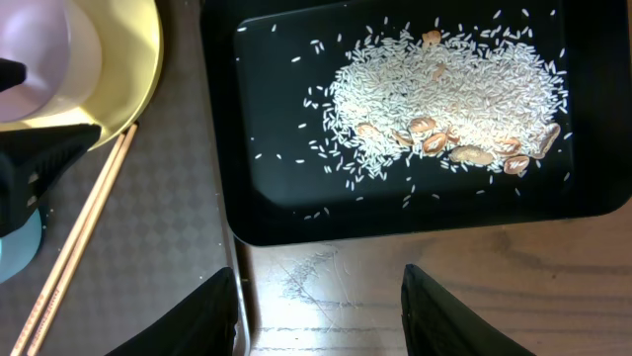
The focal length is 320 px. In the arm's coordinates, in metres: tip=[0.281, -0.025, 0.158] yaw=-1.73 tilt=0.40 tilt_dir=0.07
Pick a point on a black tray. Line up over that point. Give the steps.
Black tray: pixel (277, 191)
Where the gripper would land: (334, 212)
Error right in the image ≈ -0.046 m
Error up in the image ≈ 0.016 m
Image right, in the arm's axes = (cos(yaw), sin(yaw)) = (cos(-1.73), sin(-1.73)) = (-0.159, -0.987)
Image up, in the arm's axes = (-sin(yaw), cos(yaw)) = (0.987, -0.159)
Move = error right × image right + error up × image up = -0.046 × (-0.159, -0.987) + 0.016 × (0.987, -0.159) = (0.023, 0.043) m
Target = tip + move = (0.281, -0.025) + (0.023, 0.043) = (0.304, 0.018) m
Length of the move = √(0.023² + 0.043²) = 0.049 m
Lined up already (within 0.02 m)? 0.049 ≥ 0.02, so no
